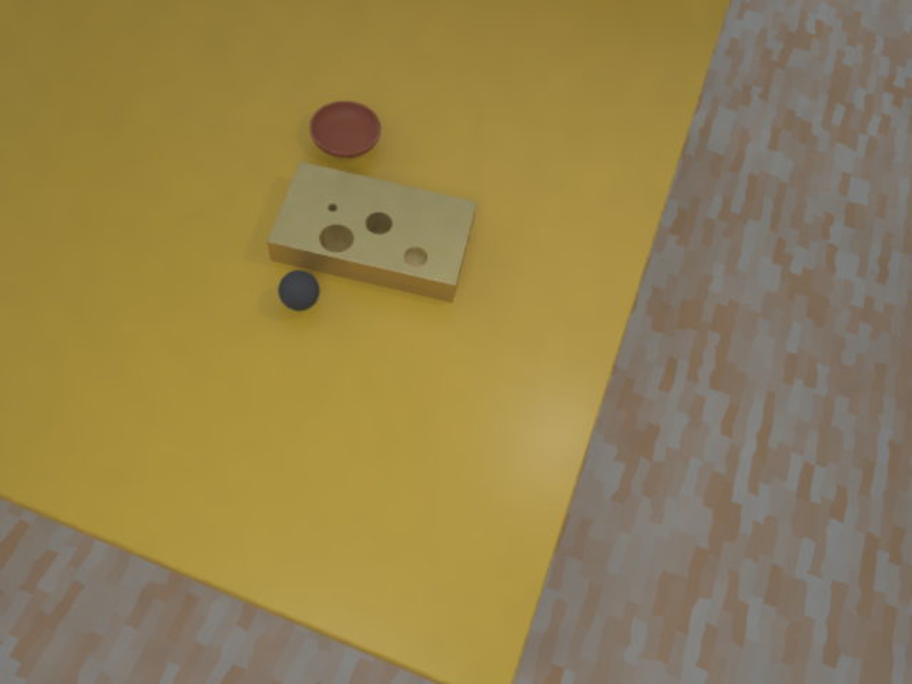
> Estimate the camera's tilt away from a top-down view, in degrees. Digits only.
29
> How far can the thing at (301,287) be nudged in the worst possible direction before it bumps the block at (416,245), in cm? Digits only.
2.0
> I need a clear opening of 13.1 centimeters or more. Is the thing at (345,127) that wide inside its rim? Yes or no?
No
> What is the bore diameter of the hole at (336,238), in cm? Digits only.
3.7
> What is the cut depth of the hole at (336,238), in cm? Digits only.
3.0
